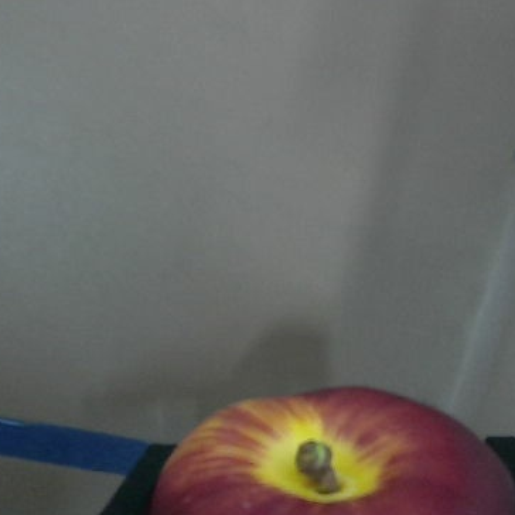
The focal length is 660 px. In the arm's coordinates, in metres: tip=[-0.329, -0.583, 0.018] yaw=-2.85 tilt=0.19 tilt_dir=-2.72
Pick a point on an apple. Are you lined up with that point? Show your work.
Apple: at (337, 476)
Going straight down, the gripper lands at: (313, 437)
Gap right in the image: about -0.006 m (measured in the arm's xy plane; from this camera angle, the point appears right of the landing spot)
Gap up in the image: about 0.011 m (measured in the arm's xy plane; from this camera angle, the point appears below the landing spot)
Image right, in the arm's axes = (cos(yaw), sin(yaw)) = (cos(-2.85), sin(-2.85)) = (-0.958, -0.287)
Image up, in the arm's axes = (-sin(yaw), cos(yaw)) = (0.287, -0.958)
Move = gap right * image right + gap up * image up = -0.006 * (-0.958, -0.287) + 0.011 * (0.287, -0.958) = (0.009, -0.009) m
Goal = tip + move = (-0.329, -0.583) + (0.009, -0.009) = (-0.320, -0.592) m
Length of the move = sqrt(0.009^2 + (-0.009)^2) = 0.013 m
Lined up (within 0.02 m)? 0.013 < 0.02, so yes
